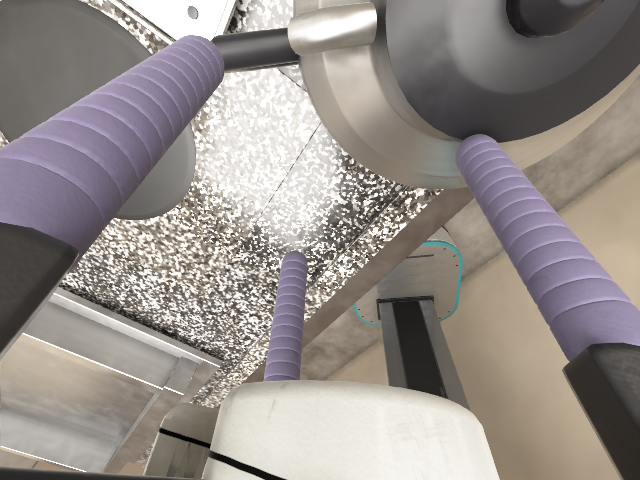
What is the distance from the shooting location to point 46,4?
0.913 feet

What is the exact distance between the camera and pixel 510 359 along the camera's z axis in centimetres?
111.5

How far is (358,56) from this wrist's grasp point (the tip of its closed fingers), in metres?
0.055

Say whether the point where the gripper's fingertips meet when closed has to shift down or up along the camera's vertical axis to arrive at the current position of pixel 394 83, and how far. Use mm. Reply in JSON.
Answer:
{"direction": "up", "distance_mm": 37}

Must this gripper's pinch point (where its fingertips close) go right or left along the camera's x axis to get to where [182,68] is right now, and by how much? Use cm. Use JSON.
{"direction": "left", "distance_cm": 4.0}

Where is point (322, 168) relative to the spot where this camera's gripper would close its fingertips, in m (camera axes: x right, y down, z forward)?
(0.000, -0.058, 0.216)

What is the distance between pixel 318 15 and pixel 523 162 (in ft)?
0.458

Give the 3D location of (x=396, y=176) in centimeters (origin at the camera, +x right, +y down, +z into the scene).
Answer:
(5.0, -4.1, 17.8)

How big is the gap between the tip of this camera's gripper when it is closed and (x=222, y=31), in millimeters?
234

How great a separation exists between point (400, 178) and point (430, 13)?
9.3cm

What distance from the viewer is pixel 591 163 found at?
115.9 centimetres

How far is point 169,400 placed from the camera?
0.539 metres

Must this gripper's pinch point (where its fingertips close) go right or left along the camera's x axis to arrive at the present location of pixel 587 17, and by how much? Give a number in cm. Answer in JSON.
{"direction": "right", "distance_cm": 7.7}

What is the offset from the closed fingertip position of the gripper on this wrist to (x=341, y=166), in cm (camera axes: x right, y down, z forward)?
(2.4, -6.0, 21.3)

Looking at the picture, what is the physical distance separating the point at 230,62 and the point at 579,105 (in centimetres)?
16.0

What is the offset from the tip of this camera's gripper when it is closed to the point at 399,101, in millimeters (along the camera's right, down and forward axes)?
(35, -32, -6)

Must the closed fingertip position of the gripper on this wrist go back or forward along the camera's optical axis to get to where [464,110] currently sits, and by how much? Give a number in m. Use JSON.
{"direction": "back", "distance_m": 0.024}

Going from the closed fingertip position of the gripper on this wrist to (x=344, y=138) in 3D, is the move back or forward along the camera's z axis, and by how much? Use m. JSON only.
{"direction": "forward", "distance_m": 0.031}

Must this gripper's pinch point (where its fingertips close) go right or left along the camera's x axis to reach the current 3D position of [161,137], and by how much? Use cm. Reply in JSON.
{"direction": "left", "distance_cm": 3.9}

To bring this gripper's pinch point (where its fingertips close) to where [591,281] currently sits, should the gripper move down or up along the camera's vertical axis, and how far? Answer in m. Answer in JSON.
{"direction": "down", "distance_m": 0.044}
